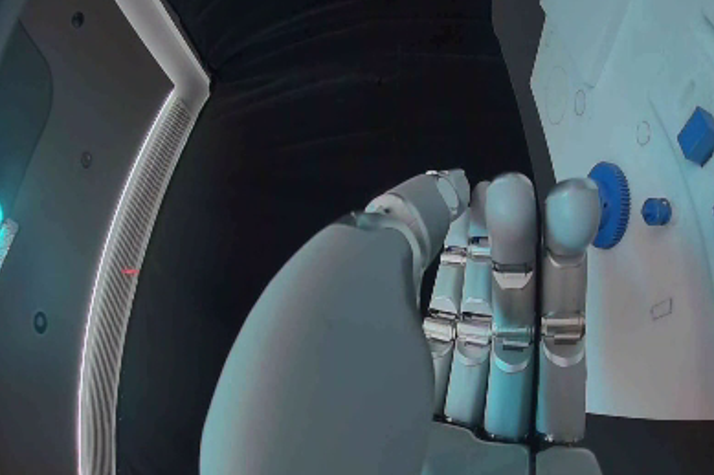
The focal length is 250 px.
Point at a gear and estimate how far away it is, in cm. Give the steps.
Position in the image: (608, 187)
Edges: (608, 161), (613, 246)
Size in the image = √((613 − 608)² + (246 − 161)²) = 85 px
Physical size ≈ 5.5 cm
Distance = focal length × physical size ÷ size in the image = 250 × 5.5 ÷ 85 = 16.2 cm
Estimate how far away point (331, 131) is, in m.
0.81
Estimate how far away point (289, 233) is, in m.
0.76
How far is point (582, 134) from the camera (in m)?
0.19
